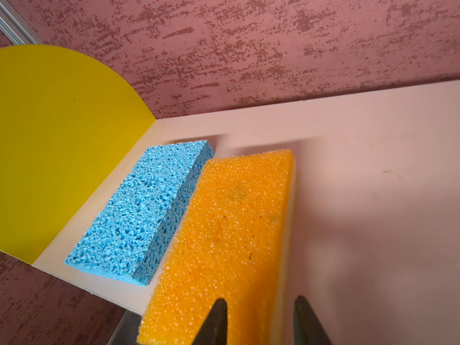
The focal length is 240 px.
Q1. If the robot finishes with the orange sponge located at (234, 235) and moves on to the blue sponge located at (143, 214), is its sideways motion in the image to the left or right?
A1. left

Q2. If I want to set a napkin beside the blue sponge located at (143, 214) on the side away from the orange sponge located at (234, 235), which side of the blue sponge located at (143, 214) is that in the image, left or right?
A2. left

